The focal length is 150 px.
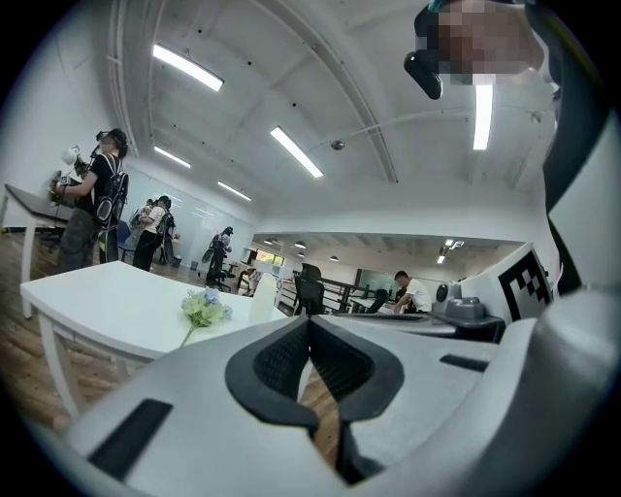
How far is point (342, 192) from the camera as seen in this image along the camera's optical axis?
3960 millimetres

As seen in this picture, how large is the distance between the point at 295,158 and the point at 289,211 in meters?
1.983

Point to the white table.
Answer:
(102, 303)

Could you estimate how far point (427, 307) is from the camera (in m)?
2.045

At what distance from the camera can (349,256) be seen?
5.846 m

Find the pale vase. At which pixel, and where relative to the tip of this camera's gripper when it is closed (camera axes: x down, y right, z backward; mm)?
(265, 298), offset (120, -151, -344)

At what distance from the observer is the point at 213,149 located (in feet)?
12.151

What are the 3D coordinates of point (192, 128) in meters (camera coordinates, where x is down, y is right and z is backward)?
(-3.288, -3.273, -2.801)

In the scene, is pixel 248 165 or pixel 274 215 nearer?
pixel 248 165

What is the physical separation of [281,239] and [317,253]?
1.706m

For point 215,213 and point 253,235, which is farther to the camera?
point 253,235

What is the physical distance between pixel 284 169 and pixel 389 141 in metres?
2.959

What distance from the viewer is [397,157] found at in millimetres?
2406

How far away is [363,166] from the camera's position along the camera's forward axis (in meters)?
3.110

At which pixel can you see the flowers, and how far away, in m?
(204, 309), 0.360 m

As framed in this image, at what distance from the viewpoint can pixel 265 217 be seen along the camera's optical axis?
614.5 centimetres

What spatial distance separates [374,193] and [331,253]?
3402 mm

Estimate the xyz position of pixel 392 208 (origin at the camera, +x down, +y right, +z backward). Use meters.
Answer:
(-0.829, 1.854, -2.967)

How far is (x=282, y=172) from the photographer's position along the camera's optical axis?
4.269m

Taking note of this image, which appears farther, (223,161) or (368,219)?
(223,161)
